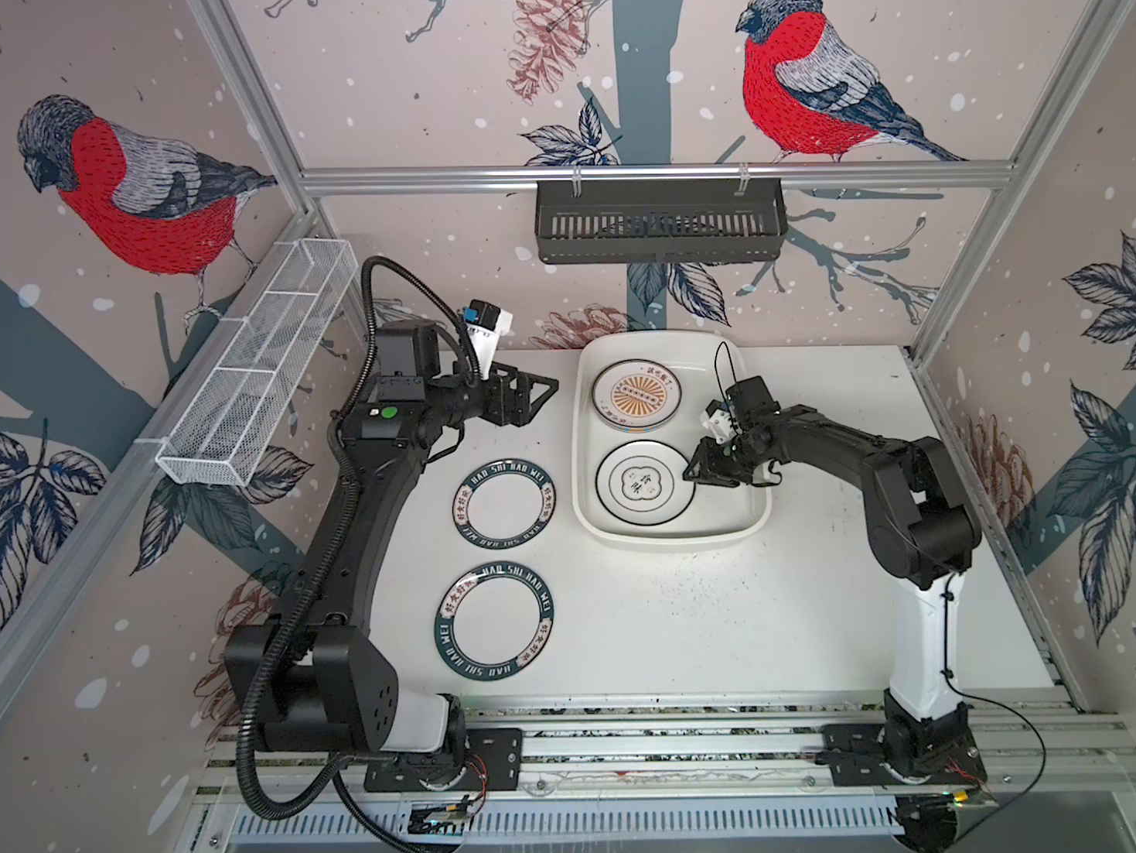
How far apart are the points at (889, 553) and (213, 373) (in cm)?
83.7
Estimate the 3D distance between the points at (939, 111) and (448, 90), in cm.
77.2
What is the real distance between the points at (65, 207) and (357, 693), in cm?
59.2
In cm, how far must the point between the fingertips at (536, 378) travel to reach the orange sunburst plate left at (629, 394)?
37.4
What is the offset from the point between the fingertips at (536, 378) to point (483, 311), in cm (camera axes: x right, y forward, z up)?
-4.6, -11.0, 7.5
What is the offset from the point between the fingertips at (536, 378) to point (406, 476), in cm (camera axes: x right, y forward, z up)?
-8.7, -24.4, -10.5
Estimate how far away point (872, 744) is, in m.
0.75
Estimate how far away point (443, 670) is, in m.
0.82
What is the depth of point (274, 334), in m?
0.84
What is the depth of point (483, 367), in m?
0.70
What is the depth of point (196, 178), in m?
0.76
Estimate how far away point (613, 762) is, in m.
0.76
